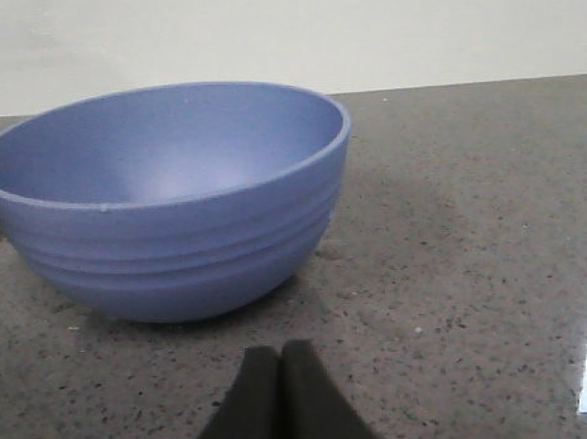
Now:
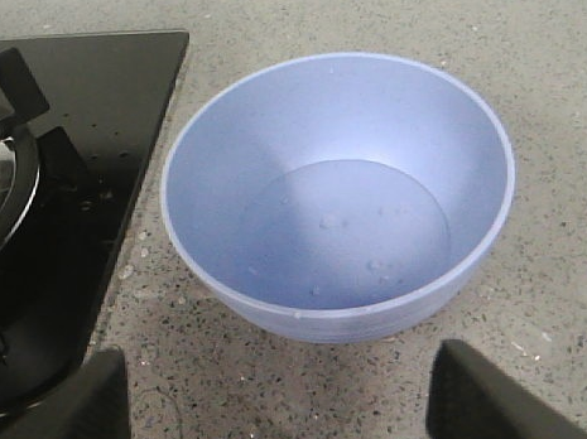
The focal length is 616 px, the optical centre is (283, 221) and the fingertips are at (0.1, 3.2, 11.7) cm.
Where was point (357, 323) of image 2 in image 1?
[176, 223]
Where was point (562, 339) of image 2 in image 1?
[429, 323]
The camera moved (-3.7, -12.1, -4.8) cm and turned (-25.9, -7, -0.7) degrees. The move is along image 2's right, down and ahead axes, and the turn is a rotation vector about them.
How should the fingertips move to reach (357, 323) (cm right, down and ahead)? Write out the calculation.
In image 1: (176, 223)
Lens distortion: small
Without the rotation = (176, 223) rotated by (25.9, 7, 0.7) degrees = (248, -75)
Parallax in y = -75 - 323 = -398 px
Pixels from centre = -75 - 221 = -296 px
Depth = (focal length * move down - pixels from centre * move ahead) / parallax = (616 * (-12.1) - (-296) * (-4.8)) / (-398) = (-7453.6 - 1420.8) / (-398) = -8874.4 / (-398) = 22.3 cm
Right of the camera = (x - centre x) * depth / focal length = (357 - 283) * 22.3 / 616 = 2.7 cm
Down from the camera = (y - centre y) * depth / focal length = (323 - 221) * 22.3 / 616 = 3.7 cm
Offset = (right, down, depth) - fingertips = (2.7, 3.7, 22.3) - (0.1, 3.2, 11.7) = (2.6, 0.5, 10.6) cm
Between the fingers? no
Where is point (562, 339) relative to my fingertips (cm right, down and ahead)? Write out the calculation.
In image 1: (429, 323)
Lens distortion: small
Without the rotation = (429, 323) rotated by (25.9, 7, 0.7) degrees = (518, 39)
Parallax in y = 39 - 339 = -300 px
Pixels from centre = 39 - 221 = -182 px
Depth = (focal length * move down - pixels from centre * move ahead) / parallax = (616 * (-12.1) - (-182) * (-4.8)) / (-300) = (-7453.6 - 873.6) / (-300) = -8327.2 / (-300) = 27.8 cm
Right of the camera = (x - centre x) * depth / focal length = (562 - 283) * 27.8 / 616 = 12.6 cm
Down from the camera = (y - centre y) * depth / focal length = (339 - 221) * 27.8 / 616 = 5.3 cm
Offset = (right, down, depth) - fingertips = (12.6, 5.3, 27.8) - (0.1, 3.2, 11.7) = (12.5, 2.1, 16.1) cm
Between the fingers? no
